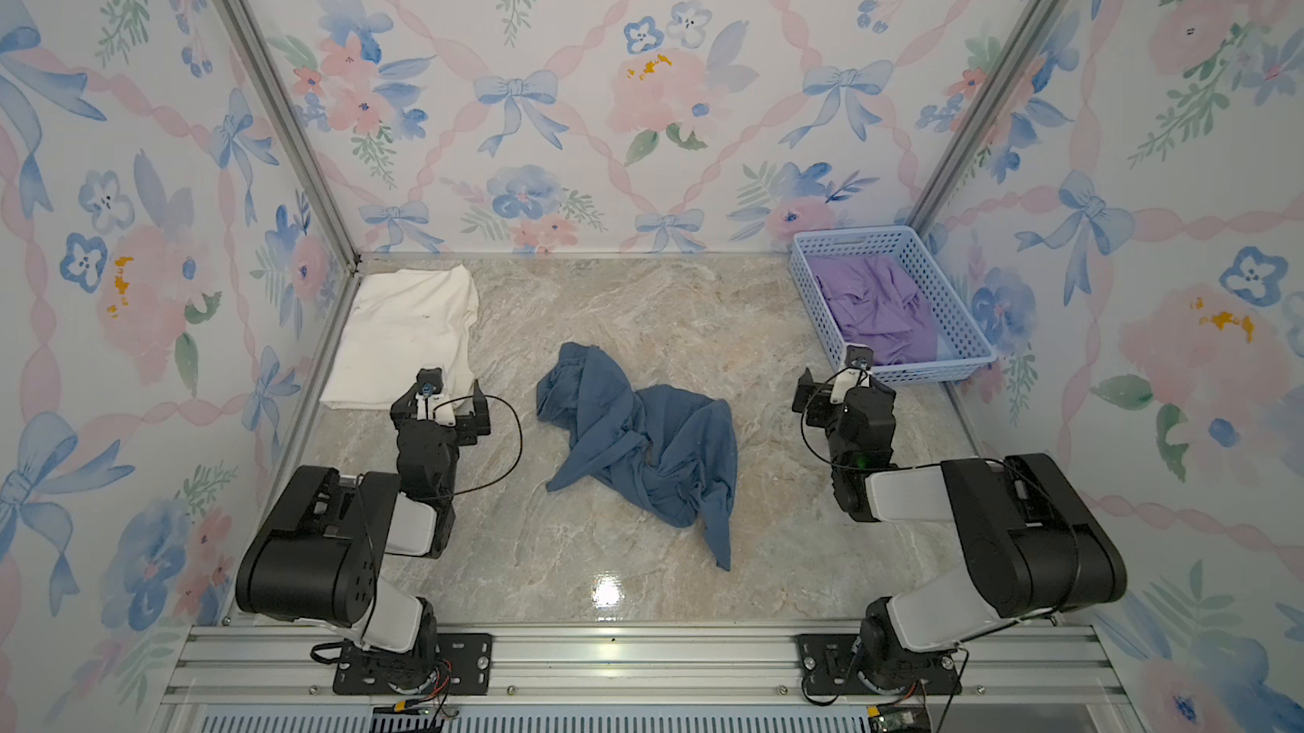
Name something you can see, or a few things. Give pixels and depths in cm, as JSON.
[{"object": "purple t-shirt in basket", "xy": [867, 297], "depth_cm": 113.3}]
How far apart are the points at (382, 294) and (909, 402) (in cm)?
101.3
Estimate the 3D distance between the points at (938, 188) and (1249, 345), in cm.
57.4
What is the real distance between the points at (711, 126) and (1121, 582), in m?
0.822
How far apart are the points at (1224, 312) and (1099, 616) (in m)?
0.440
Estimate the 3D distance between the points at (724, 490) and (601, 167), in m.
0.621
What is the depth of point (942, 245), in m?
1.133
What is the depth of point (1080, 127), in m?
0.818
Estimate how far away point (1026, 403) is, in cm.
91.2
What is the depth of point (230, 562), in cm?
87.6
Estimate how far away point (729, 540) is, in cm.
86.0
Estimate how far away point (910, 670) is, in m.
0.690
